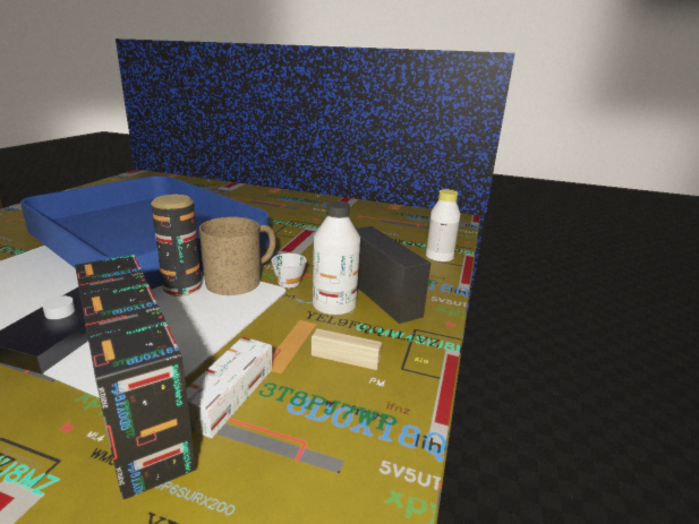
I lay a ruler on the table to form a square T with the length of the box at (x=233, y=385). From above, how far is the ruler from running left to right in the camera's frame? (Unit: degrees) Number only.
20
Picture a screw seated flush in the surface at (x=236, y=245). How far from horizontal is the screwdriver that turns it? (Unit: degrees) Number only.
0
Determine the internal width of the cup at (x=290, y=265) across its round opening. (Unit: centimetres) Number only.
4.8
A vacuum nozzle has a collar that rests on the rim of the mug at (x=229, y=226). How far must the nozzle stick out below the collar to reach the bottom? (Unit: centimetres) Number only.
8.5
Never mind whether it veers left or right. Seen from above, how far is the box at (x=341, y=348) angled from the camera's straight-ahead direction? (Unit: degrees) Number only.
76
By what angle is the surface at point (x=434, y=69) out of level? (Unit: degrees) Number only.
90
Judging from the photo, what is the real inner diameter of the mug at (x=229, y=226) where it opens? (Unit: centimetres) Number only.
7.8
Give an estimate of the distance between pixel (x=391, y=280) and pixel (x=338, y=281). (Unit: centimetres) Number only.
7.0
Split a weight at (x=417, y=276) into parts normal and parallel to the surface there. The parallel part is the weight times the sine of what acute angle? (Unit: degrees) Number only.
90
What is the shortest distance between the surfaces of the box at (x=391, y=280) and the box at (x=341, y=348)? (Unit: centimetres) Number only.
8.6
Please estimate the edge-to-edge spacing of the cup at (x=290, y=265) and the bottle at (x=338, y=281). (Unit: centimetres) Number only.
2.8
